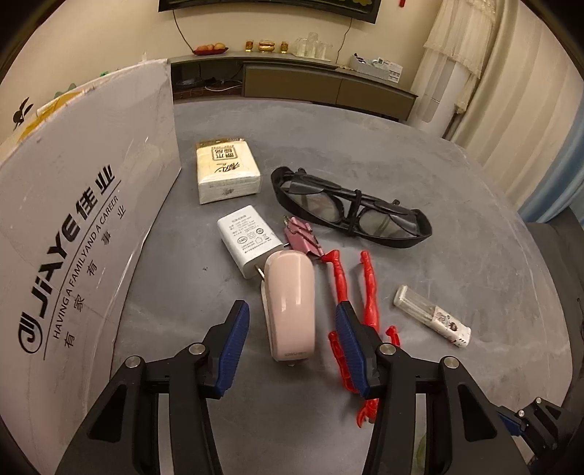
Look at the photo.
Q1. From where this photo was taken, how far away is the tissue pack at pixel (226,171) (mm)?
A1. That's 175 mm.

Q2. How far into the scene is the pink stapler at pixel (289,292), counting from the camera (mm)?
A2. 109 mm.

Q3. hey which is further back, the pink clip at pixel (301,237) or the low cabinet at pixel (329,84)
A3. The low cabinet is more distant.

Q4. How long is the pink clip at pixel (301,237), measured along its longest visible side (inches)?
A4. I'd put the pink clip at pixel (301,237) at 1.3 in.

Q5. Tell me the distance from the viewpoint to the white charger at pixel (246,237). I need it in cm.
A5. 14.4 cm.

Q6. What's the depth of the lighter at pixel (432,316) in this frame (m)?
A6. About 0.142 m from the camera.

